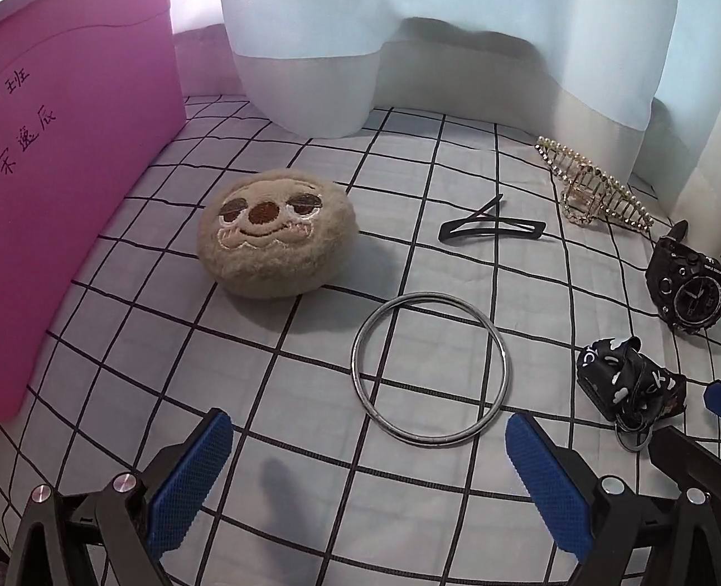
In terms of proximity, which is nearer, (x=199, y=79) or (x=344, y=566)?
(x=344, y=566)

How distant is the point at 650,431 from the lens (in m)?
0.120

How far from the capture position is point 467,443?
128 millimetres

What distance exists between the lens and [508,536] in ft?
0.340

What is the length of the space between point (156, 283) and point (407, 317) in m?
0.141

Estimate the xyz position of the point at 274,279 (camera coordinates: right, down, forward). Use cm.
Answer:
(-3.6, -0.6, 14.0)

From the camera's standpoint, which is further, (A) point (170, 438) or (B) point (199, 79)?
(B) point (199, 79)

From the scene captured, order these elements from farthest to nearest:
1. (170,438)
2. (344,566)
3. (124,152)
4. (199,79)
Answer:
(199,79) → (124,152) → (170,438) → (344,566)

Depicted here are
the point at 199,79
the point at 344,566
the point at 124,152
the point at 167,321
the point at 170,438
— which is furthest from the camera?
the point at 199,79

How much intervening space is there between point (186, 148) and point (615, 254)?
0.342 meters

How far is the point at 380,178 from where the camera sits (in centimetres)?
21.6

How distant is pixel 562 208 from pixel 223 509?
266 millimetres

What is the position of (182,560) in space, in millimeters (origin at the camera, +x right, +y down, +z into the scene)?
(-77, 109, 95)

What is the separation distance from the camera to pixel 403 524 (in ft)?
0.360

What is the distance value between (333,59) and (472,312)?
0.189 m

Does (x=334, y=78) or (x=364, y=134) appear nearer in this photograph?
(x=334, y=78)

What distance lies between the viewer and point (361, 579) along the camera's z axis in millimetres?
97

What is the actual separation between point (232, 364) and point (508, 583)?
0.514 feet

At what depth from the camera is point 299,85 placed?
0.212 meters

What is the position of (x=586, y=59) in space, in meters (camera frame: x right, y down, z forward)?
(0.154, -0.167, 0.156)

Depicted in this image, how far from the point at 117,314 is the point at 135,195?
110 mm

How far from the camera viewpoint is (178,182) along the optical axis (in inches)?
8.64

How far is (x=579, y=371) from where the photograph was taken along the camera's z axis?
0.137m
